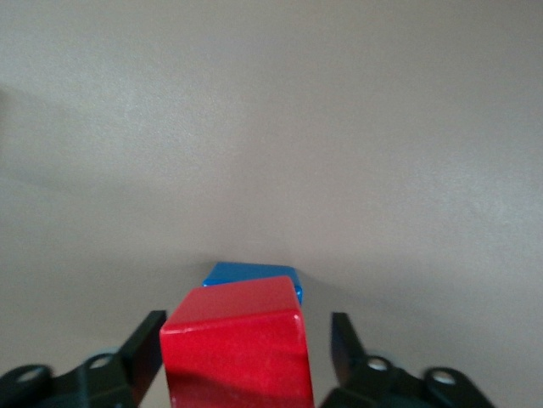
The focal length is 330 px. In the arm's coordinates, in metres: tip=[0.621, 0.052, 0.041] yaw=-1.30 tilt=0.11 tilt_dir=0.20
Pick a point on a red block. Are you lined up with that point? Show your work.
Red block: pixel (232, 340)
Going straight down, the gripper lands at: (252, 325)
Error right in the picture: about -0.004 m
Error up in the picture: about 0.013 m, ignoring height (the point only appears below the landing spot because of the viewpoint)
Picture right, in the arm's axes = (cos(yaw), sin(yaw)) = (cos(-1.30), sin(-1.30)) = (0.267, -0.964)
Picture up, in the arm's axes = (-sin(yaw), cos(yaw)) = (0.964, 0.267)
Move = error right * picture right + error up * picture up = -0.004 * (0.267, -0.964) + 0.013 * (0.964, 0.267) = (0.011, 0.007) m
New position = tip + move = (0.621, 0.052) + (0.011, 0.007) = (0.632, 0.059) m
Length of the move = sqrt(0.011^2 + 0.007^2) = 0.013 m
Lined up (within 0.02 m)? 0.013 < 0.02, so yes
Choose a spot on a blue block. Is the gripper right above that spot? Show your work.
Blue block: pixel (226, 272)
Going straight down, the gripper lands at: (252, 325)
Error right in the picture: about -0.015 m
Error up in the picture: about 0.021 m
Picture right, in the arm's axes = (cos(yaw), sin(yaw)) = (cos(-1.30), sin(-1.30)) = (0.267, -0.964)
Picture up, in the arm's axes = (-sin(yaw), cos(yaw)) = (0.964, 0.267)
Move = error right * picture right + error up * picture up = -0.015 * (0.267, -0.964) + 0.021 * (0.964, 0.267) = (0.016, 0.020) m
New position = tip + move = (0.621, 0.052) + (0.016, 0.020) = (0.637, 0.072) m
Length of the move = sqrt(0.016^2 + 0.020^2) = 0.026 m
Lined up (within 0.02 m)? 0.026 >= 0.02, so no
